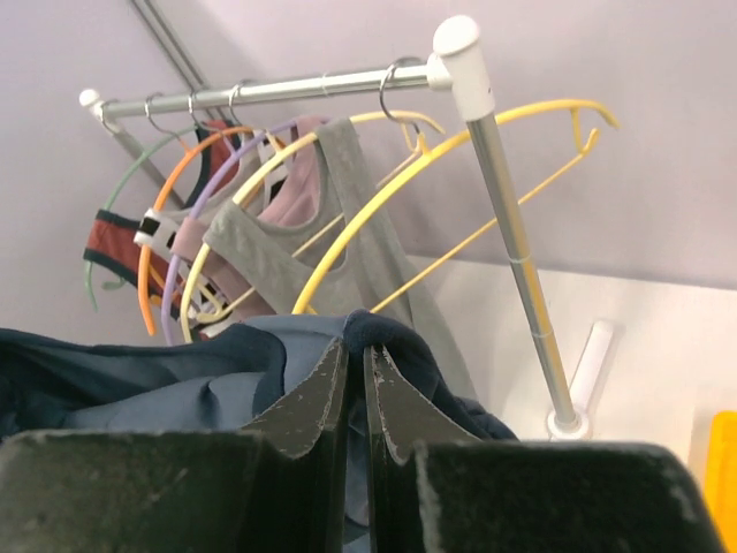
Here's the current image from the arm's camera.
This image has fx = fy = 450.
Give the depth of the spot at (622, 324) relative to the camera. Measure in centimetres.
73
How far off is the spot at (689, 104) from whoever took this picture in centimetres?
54
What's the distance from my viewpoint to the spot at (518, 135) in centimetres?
67
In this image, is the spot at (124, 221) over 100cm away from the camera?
no
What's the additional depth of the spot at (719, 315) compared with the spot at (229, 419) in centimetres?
49
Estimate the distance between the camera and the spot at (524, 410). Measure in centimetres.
70
